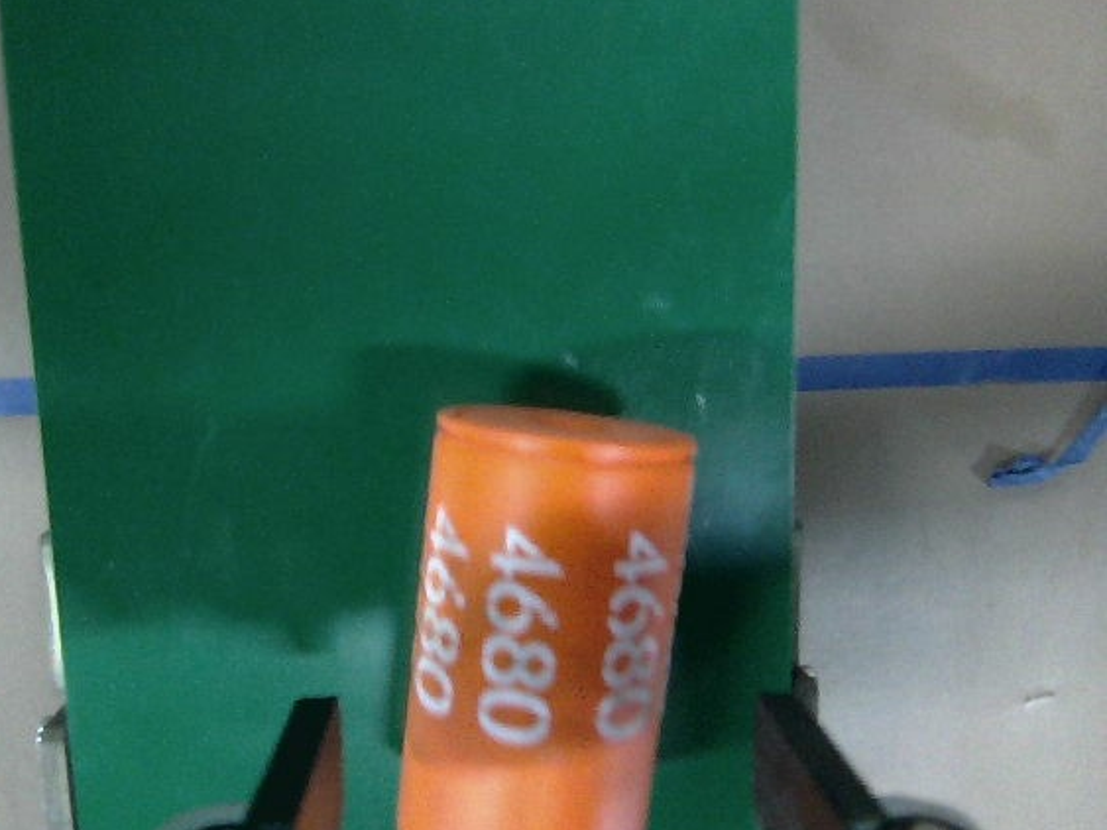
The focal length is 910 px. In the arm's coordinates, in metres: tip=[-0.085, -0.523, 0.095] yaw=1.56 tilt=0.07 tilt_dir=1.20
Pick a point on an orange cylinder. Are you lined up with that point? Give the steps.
Orange cylinder: pixel (553, 510)
Spot straight below the gripper: (553, 727)
Offset right in the image ~ -0.001 m
Offset up in the image ~ 0.042 m
Image right, in the arm's axes = (cos(yaw), sin(yaw)) = (cos(1.56), sin(1.56)) = (0.011, 1.000)
Image up, in the arm's axes = (-sin(yaw), cos(yaw)) = (-1.000, 0.011)
Move = offset right * image right + offset up * image up = -0.001 * (0.011, 1.000) + 0.042 * (-1.000, 0.011) = (-0.042, -0.001) m
New position = tip + move = (-0.085, -0.523) + (-0.042, -0.001) = (-0.127, -0.524) m
Distance to move = sqrt((-0.042)**2 + (-0.001)**2) = 0.042 m
Lined up (within 0.02 m)? 0.042 >= 0.02, so no
